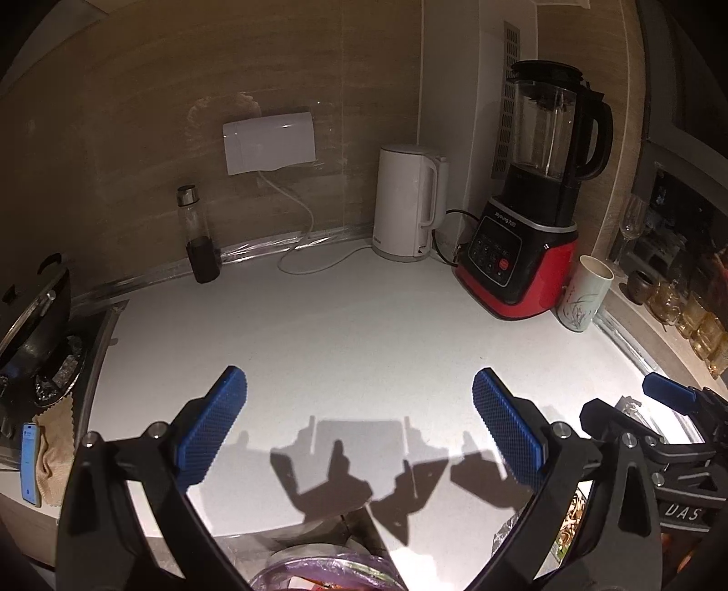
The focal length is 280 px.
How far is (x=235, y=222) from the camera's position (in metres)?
0.59

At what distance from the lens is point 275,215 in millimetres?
623

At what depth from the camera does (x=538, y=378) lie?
372 mm

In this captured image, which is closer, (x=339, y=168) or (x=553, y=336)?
(x=553, y=336)

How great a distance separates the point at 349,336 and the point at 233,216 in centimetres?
39.1

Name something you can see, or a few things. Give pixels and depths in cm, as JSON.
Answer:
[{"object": "white tabletop", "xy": [319, 328], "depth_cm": 47.1}]

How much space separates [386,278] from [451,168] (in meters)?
0.29

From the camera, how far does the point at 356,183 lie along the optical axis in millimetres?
655

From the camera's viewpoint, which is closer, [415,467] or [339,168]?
[415,467]

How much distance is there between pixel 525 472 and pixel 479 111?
23.37 inches

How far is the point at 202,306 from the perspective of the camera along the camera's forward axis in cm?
50.8

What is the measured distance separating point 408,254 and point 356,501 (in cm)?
51.1

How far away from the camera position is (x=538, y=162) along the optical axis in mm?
388

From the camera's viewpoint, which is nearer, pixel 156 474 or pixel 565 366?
pixel 156 474

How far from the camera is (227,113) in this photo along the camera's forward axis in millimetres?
440

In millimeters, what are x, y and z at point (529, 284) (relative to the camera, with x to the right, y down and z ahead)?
(302, -20, 428)

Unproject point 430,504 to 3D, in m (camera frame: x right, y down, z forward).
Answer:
(0.080, 0.234, 0.243)

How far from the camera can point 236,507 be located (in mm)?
230
